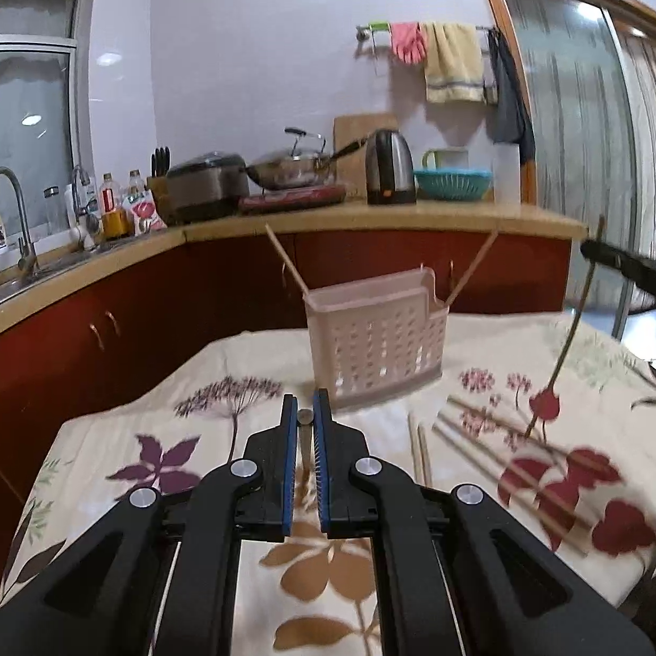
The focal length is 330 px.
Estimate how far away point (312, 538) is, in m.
0.247
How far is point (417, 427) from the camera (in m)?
0.359
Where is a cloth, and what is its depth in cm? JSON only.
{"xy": [453, 61], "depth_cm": 79.9}
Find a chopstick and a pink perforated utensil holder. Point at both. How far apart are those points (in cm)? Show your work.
Chopstick: pixel (471, 458), depth ~ 30.0 cm
Pink perforated utensil holder: pixel (379, 331), depth ~ 36.7 cm
Difference in the image plane ~ 16.8 cm
Depth difference = 36.7 - 30.0 = 6.7 cm
Total distance = sqrt(difference in the image plane**2 + depth difference**2) = sqrt(16.8**2 + 6.7**2) = 18.1 cm
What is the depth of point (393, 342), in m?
0.381
